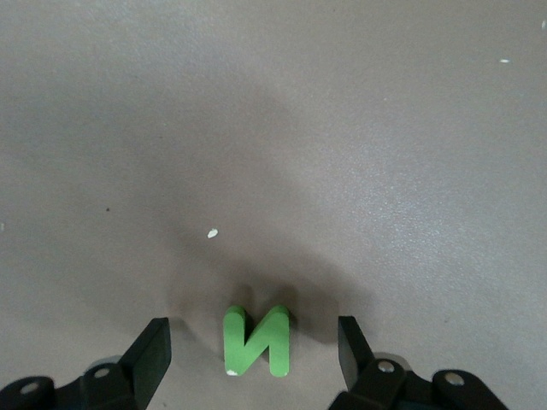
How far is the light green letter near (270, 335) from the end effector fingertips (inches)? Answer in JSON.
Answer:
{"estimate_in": 0.7}
